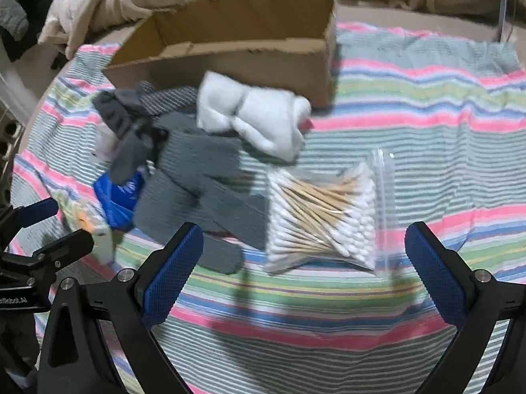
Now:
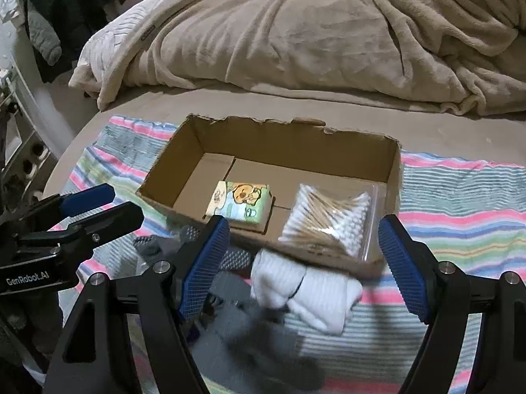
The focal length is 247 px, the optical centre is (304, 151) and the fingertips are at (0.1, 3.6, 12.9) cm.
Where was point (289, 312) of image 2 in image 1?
[235, 134]
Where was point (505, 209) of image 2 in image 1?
[459, 69]
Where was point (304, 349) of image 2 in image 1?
[256, 188]
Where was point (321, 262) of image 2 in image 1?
[264, 81]
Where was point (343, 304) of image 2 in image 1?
[289, 114]
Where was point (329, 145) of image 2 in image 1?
[274, 9]
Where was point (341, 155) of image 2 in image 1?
[286, 15]
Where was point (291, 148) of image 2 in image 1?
[242, 20]
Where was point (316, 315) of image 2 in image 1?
[263, 131]
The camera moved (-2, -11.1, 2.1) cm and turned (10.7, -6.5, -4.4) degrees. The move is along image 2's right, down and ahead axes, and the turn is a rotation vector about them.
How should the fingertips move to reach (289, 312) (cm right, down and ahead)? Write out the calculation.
In image 1: (235, 134)
Lens distortion: too large to triangulate
Estimated depth ≈ 18.7 cm
Right of the camera ≈ -1.3 cm
Down from the camera ≈ 14.5 cm
From the fingertips = (right, down, depth) − fingertips = (-1.3, 14.5, 18.7) − (0.1, 3.6, 12.9) = (-1.4, 10.9, 5.8) cm
Between the fingers? no
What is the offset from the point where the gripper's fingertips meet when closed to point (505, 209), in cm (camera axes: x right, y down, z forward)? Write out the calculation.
In image 1: (459, 69)
Lens distortion: too large to triangulate
Estimated depth ≈ 21.6 cm
Right of the camera ≈ 24.3 cm
Down from the camera ≈ 7.0 cm
From the fingertips = (right, down, depth) − fingertips = (24.3, 7.0, 21.6) − (0.1, 3.6, 12.9) = (24.2, 3.4, 8.7) cm
Between the fingers? no
